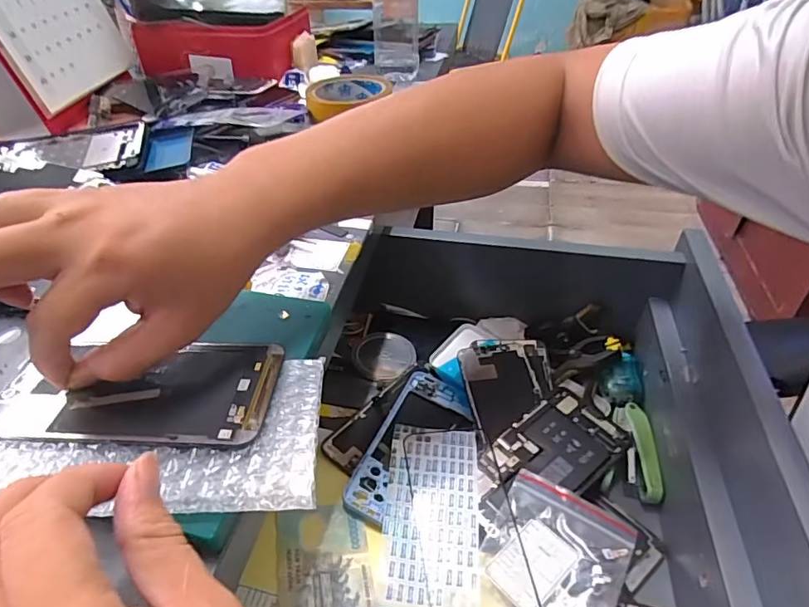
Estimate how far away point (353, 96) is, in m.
0.56
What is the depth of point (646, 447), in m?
0.42
